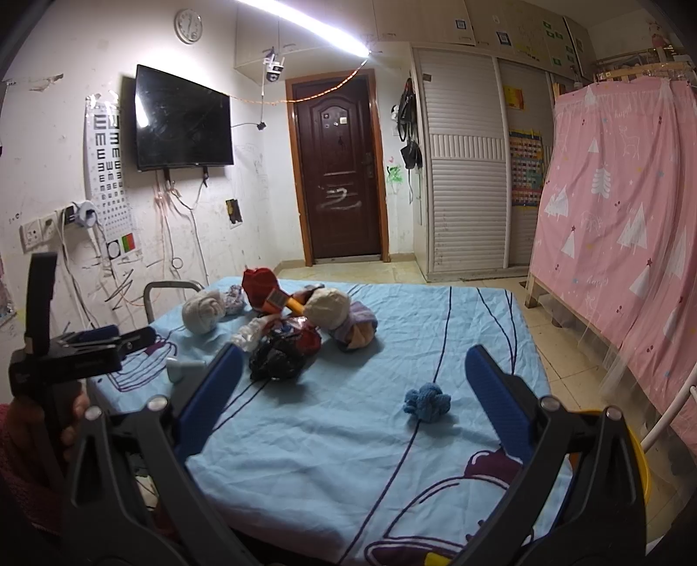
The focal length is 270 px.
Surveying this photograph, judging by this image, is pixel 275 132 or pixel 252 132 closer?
pixel 252 132

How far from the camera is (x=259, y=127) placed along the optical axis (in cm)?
175.3

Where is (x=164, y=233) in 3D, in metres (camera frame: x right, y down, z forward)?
(-0.966, -0.210, 1.119)

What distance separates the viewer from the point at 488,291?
39.6 centimetres

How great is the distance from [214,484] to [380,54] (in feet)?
7.608

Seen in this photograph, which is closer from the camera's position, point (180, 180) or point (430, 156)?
point (180, 180)

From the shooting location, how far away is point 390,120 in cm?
227.9

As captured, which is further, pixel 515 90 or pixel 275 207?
pixel 275 207

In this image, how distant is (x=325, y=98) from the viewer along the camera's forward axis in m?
2.331

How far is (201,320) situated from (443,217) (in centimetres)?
200.1

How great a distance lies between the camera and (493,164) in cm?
182.5

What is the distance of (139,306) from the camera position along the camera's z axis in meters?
0.915

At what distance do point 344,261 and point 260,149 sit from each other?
4.834 feet

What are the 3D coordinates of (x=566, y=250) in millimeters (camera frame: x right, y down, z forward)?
(1227, -141, 1183)

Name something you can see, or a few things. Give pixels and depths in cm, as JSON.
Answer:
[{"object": "small blue ball", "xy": [426, 405], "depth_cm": 19.1}]

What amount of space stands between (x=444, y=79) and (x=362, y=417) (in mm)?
2285

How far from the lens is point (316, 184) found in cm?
266.0

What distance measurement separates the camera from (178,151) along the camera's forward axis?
43.11 inches
